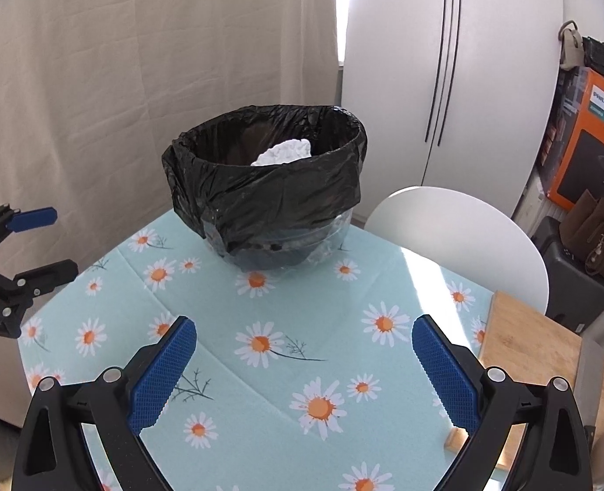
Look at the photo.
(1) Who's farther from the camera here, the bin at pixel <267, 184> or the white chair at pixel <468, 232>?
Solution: The white chair.
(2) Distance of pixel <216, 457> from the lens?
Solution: It's 20.2cm away.
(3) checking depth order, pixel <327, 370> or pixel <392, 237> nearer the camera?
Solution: pixel <327, 370>
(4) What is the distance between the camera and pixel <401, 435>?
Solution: Its depth is about 21.8cm.
